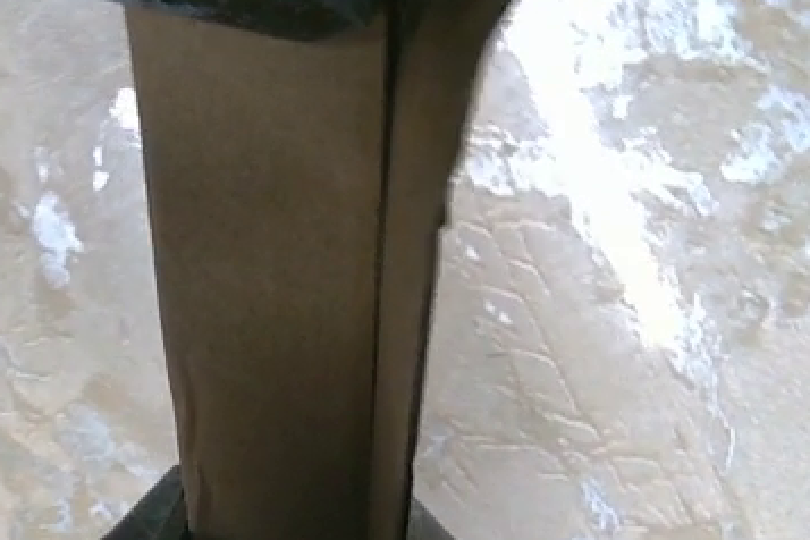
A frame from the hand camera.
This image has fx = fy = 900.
Tell me the gap between the fingertips and the folded cardboard at <275, 264>.
I estimate 3.1 inches.

